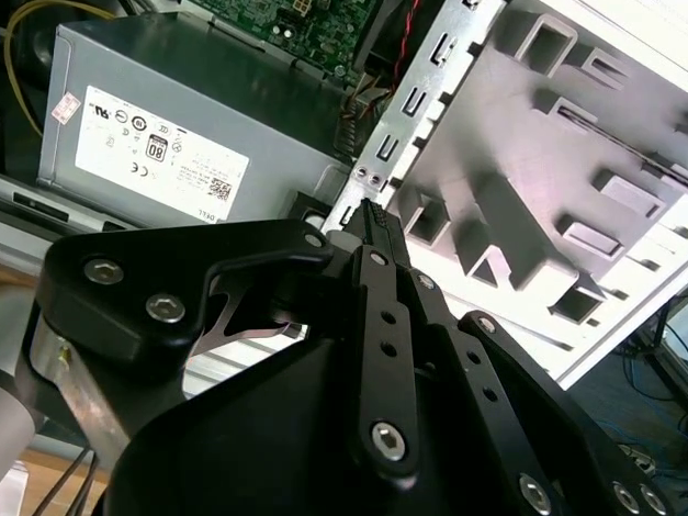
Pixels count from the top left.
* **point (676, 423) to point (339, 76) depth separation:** 56 inches
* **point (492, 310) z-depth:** 18 inches
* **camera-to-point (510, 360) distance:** 4 inches
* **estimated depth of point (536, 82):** 13 inches
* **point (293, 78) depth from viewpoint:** 12 inches
